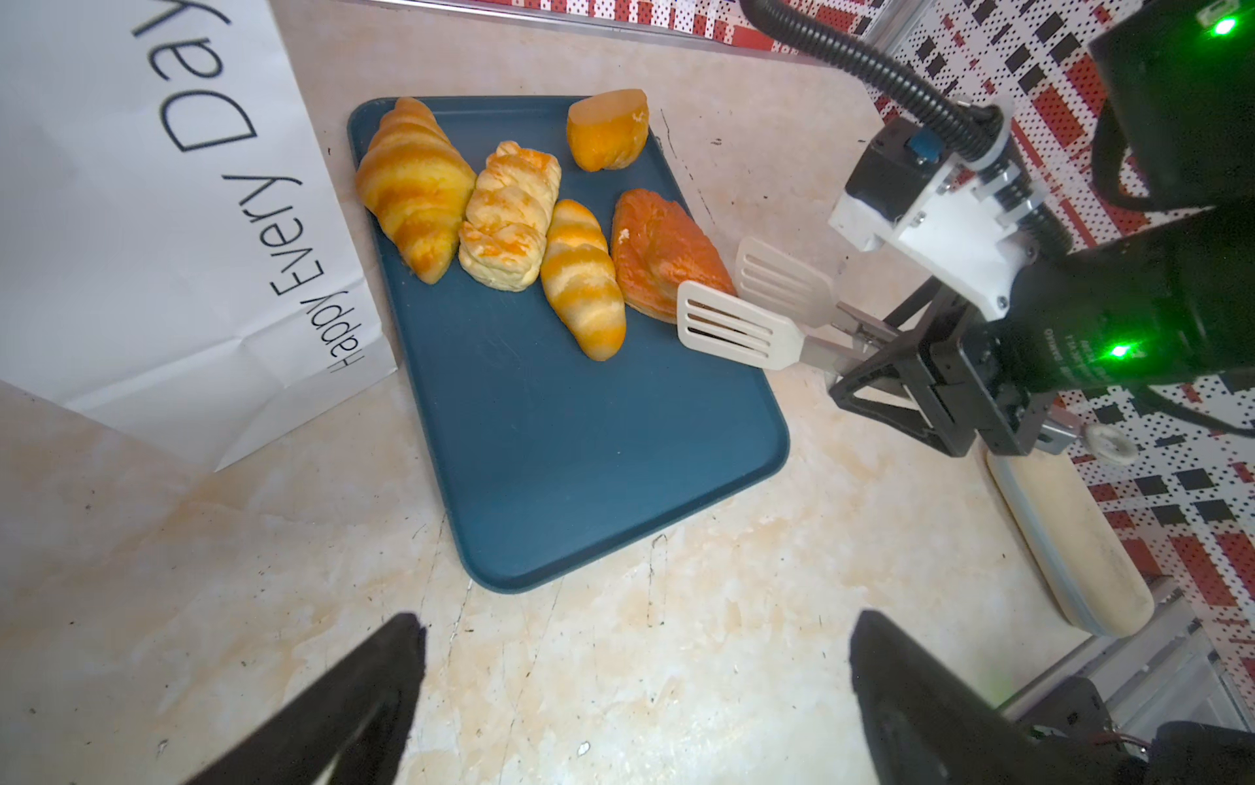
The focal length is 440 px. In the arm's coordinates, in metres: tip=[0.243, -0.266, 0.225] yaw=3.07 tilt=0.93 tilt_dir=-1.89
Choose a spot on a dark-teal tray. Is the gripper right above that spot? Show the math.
Dark-teal tray: at (577, 442)
Where the gripper would land: (530, 618)
Gap right in the image ≈ 0.024 m
Gap up in the image ≈ 0.108 m
Image right, in the arm's axes = (cos(yaw), sin(yaw)) = (cos(3.07), sin(3.07)) = (-0.997, 0.072)
Image up, in the arm's axes = (-sin(yaw), cos(yaw)) = (-0.072, -0.997)
Move = gap right · image right + gap up · image up = 0.024 · (-0.997, 0.072) + 0.108 · (-0.072, -0.997) = (-0.032, -0.106) m
New position = tip + move = (0.243, -0.266) + (-0.032, -0.106) = (0.211, -0.372) m
Length of the move = √((-0.032)² + (-0.106)²) = 0.111 m
Lined up (within 0.02 m)? 0.111 ≥ 0.02, so no
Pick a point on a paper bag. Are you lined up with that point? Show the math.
Paper bag: at (136, 237)
Where the gripper would land: (530, 618)
Gap right in the image ≈ -0.146 m
Gap up in the image ≈ 0.106 m
Image right, in the arm's axes = (cos(yaw), sin(yaw)) = (cos(3.07), sin(3.07)) = (-0.997, 0.072)
Image up, in the arm's axes = (-sin(yaw), cos(yaw)) = (-0.072, -0.997)
Move = gap right · image right + gap up · image up = -0.146 · (-0.997, 0.072) + 0.106 · (-0.072, -0.997) = (0.138, -0.116) m
New position = tip + move = (0.243, -0.266) + (0.138, -0.116) = (0.381, -0.382) m
Length of the move = √(0.138² + (-0.116)²) = 0.180 m
Lined up (within 0.02 m)? 0.180 ≥ 0.02, so no
